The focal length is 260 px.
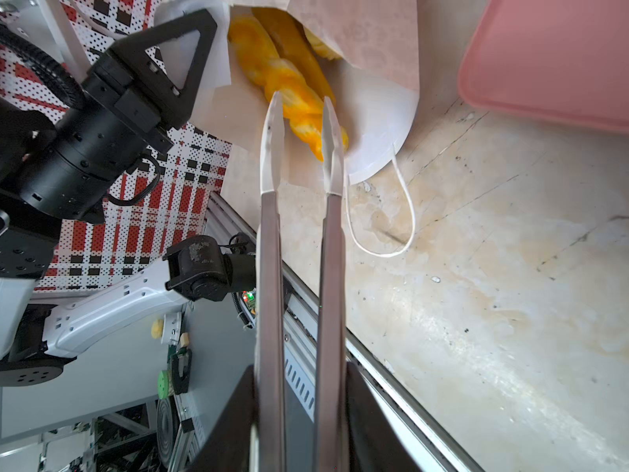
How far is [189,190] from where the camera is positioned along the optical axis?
2.157ft

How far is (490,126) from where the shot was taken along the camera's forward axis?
23.5 cm

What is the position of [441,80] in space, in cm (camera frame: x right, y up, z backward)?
(12.5, 14.5, -26.8)

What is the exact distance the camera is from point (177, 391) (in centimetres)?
68.2

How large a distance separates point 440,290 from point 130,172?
31.0cm

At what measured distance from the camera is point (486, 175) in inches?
9.26

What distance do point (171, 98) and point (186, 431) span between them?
0.74m

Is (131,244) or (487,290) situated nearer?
(487,290)

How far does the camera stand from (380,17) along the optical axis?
198 millimetres

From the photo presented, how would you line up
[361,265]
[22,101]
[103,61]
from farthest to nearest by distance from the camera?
[22,101], [361,265], [103,61]

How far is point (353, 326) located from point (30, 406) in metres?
0.90

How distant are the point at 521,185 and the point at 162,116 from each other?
299 mm

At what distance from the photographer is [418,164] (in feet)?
0.92

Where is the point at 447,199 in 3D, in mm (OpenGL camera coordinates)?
(124, 32, -256)

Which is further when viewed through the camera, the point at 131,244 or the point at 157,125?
the point at 131,244

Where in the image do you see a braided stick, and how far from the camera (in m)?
(295,102), 0.282 m

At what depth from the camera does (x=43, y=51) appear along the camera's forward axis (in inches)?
6.46

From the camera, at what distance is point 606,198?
18.5 cm
